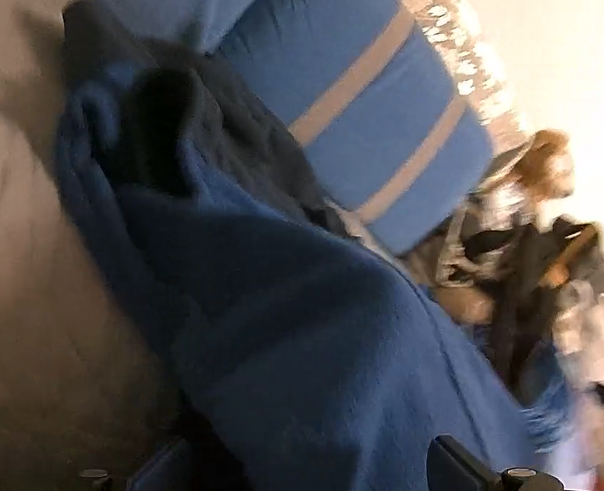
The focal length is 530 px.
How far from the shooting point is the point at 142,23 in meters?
0.575

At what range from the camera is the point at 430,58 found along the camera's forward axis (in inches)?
32.93

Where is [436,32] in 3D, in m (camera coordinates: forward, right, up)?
(0.921, 0.247, 0.407)

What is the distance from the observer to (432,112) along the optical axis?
34.27 inches

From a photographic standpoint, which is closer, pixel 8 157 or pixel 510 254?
pixel 8 157

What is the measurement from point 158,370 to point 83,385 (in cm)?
5.1

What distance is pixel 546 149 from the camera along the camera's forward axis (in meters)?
1.255

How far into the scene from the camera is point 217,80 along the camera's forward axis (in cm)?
53.8

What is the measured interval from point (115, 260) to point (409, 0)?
2.628 ft

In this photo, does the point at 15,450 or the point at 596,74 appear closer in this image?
the point at 15,450

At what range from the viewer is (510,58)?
1.156 metres

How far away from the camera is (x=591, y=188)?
5.041 feet

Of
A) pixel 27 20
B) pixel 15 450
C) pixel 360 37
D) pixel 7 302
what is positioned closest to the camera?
pixel 15 450

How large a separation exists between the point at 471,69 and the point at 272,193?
648 millimetres

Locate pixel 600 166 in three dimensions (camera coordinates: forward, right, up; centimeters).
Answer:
(148.5, 93.6, 28.2)

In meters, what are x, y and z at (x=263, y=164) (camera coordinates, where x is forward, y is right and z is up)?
(0.575, -0.042, 0.090)

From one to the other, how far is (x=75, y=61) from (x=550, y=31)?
3.819 feet

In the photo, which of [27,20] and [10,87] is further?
[27,20]

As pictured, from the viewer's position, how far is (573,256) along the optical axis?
1.313 meters

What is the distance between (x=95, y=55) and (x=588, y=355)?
4.258 ft

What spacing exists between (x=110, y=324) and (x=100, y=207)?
0.210ft

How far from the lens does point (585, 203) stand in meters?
1.580

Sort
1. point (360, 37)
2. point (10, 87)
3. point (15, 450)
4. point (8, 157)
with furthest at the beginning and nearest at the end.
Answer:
point (360, 37) > point (10, 87) > point (8, 157) > point (15, 450)
